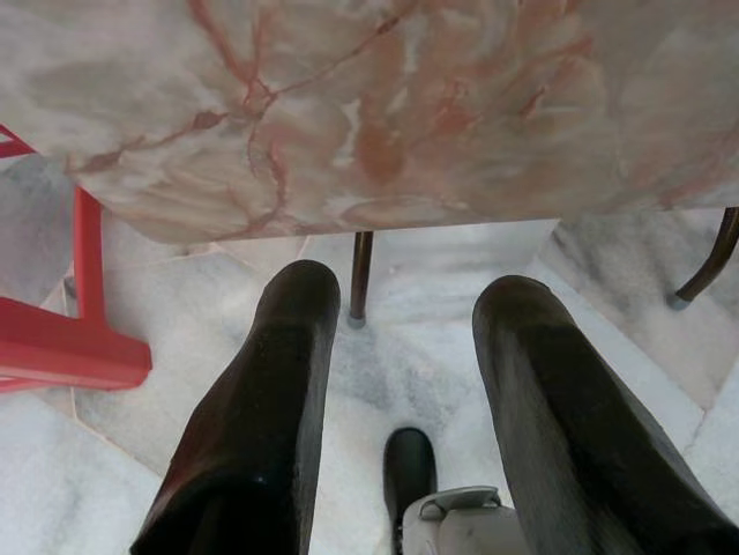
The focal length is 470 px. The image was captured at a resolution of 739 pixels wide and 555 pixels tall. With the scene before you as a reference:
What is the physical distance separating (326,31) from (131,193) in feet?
0.727

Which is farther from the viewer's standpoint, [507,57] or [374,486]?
[374,486]

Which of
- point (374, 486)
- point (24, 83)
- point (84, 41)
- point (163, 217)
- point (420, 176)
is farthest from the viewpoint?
point (374, 486)

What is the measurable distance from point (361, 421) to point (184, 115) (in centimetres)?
49.1

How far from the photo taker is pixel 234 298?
2.265ft

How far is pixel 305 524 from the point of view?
0.069 meters

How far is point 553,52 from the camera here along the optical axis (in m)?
0.239

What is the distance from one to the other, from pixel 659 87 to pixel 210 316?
0.604m

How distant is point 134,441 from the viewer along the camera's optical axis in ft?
2.096

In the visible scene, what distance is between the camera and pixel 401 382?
659 millimetres

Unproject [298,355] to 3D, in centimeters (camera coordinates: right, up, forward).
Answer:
(-1.0, -1.2, 6.8)

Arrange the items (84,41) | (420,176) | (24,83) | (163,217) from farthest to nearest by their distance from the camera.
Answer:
(163,217)
(420,176)
(24,83)
(84,41)

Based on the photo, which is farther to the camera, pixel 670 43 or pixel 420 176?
pixel 420 176

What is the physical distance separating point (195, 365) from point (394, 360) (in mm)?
286

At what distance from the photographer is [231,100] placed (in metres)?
0.258

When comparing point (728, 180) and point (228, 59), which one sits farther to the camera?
point (728, 180)

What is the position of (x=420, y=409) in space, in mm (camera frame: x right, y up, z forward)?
(73, -188, 650)

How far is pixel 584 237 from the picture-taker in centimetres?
70.5

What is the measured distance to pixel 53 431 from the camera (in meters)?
0.644

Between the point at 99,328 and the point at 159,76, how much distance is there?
0.434m

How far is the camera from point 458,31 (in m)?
0.222

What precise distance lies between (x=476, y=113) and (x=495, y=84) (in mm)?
27

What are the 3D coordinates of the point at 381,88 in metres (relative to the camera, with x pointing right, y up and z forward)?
(0.007, 0.104, 0.258)
